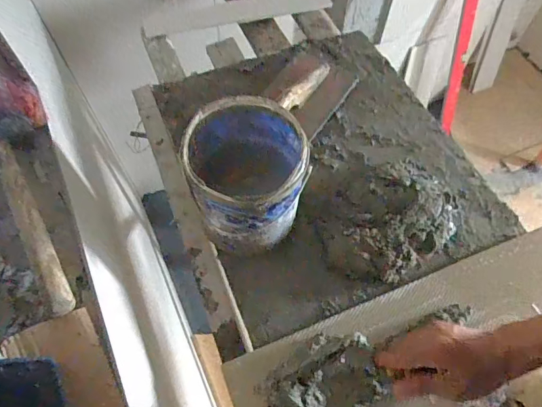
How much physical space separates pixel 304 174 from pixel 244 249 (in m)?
0.18

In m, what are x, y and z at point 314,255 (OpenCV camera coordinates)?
(0.070, 0.084, 0.654)

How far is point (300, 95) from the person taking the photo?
0.77m

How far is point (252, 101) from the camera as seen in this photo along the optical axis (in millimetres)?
583

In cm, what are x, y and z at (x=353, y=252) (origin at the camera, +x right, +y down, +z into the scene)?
(13.0, 7.7, 64.4)

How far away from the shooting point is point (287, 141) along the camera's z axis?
62.7cm

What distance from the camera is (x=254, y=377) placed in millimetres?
565

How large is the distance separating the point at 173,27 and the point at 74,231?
0.82m

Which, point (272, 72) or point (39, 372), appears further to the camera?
point (272, 72)

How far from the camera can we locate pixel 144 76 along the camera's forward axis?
4.189ft

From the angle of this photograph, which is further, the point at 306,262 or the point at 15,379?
the point at 306,262

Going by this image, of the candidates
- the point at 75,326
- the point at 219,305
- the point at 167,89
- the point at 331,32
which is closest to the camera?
the point at 75,326

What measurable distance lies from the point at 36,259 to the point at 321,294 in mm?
404

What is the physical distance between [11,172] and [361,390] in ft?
1.79

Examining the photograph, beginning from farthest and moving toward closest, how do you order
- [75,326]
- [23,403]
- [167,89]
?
[167,89], [75,326], [23,403]

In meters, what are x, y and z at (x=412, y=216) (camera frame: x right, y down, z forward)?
(0.228, 0.020, 0.659)

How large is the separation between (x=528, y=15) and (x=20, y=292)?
2273mm

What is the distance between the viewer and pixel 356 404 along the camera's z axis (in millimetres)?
536

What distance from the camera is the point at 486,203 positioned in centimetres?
72.8

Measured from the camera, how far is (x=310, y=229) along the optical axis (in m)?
0.67

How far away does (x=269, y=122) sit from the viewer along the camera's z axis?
617 mm

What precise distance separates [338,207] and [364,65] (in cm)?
37.1

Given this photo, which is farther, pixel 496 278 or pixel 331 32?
pixel 331 32
